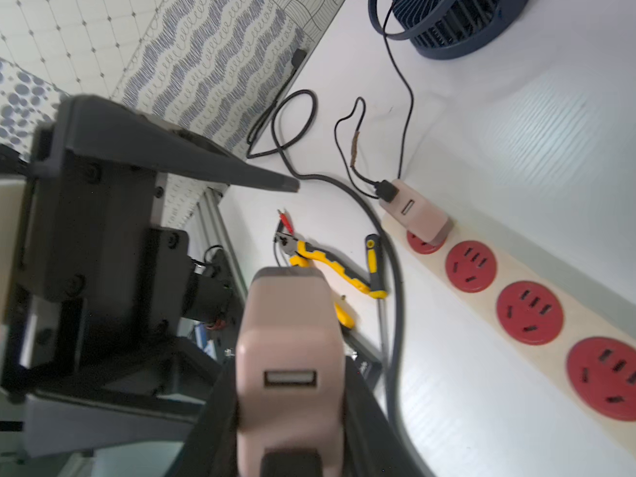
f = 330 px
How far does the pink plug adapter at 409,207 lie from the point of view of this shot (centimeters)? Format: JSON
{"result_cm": 25.1}
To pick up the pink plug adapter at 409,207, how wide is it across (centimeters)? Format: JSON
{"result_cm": 2.5}
